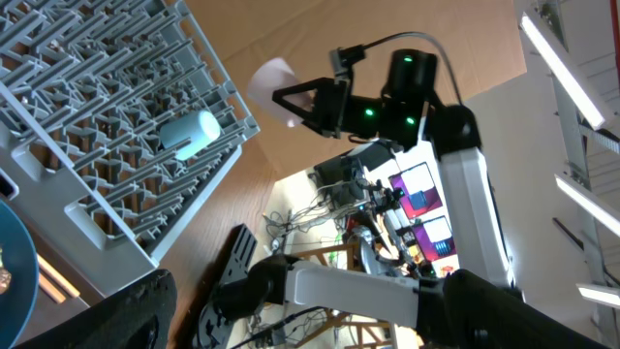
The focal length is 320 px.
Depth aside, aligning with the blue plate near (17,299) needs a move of 26.5 centimetres left and 15.2 centimetres down.
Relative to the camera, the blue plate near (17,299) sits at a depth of 28.2 centimetres.
